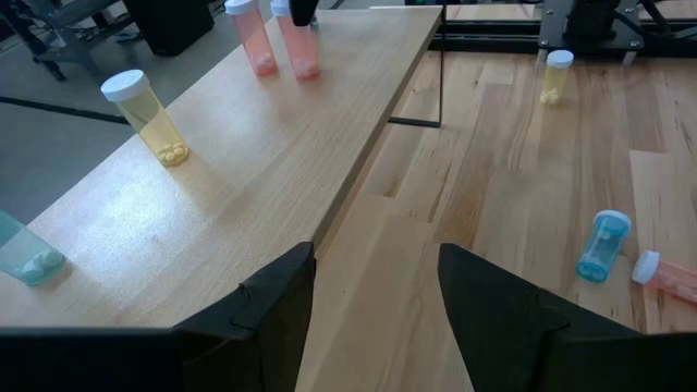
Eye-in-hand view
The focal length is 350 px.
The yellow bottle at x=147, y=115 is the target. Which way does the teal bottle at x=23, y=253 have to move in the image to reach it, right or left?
right
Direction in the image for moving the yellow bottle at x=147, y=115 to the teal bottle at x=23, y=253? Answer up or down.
down
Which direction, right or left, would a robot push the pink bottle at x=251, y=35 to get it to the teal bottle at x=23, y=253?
left
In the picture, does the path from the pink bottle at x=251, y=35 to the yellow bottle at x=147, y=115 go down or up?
down
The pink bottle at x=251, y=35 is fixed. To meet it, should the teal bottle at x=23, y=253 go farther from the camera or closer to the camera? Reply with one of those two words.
farther
